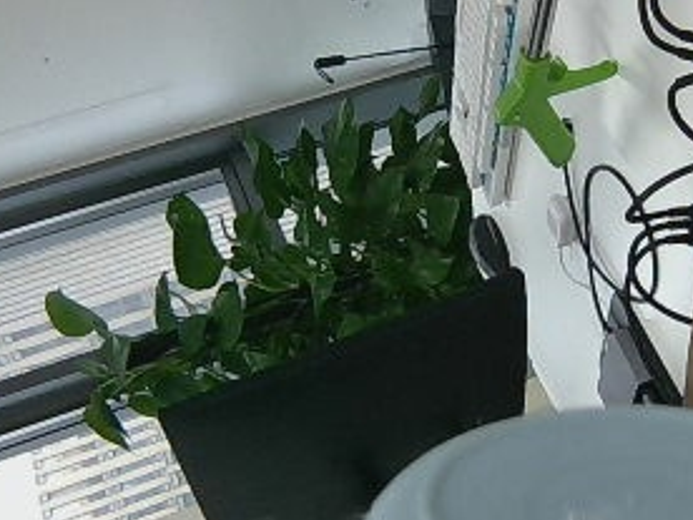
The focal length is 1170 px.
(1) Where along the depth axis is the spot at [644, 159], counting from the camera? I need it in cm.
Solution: The distance from the camera to the spot at [644, 159] is 98.9 centimetres.
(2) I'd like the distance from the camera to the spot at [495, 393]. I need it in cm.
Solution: Along the camera's viewing axis, the spot at [495, 393] is 109.7 centimetres out.
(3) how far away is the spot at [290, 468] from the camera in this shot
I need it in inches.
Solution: The spot at [290, 468] has a depth from the camera of 41.4 inches.
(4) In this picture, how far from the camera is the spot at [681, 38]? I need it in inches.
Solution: In this image, the depth of the spot at [681, 38] is roughly 28.0 inches.
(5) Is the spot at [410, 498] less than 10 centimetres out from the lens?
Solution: No
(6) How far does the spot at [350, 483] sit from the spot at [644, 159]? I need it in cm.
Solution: The spot at [644, 159] and the spot at [350, 483] sit about 40.9 centimetres from each other.
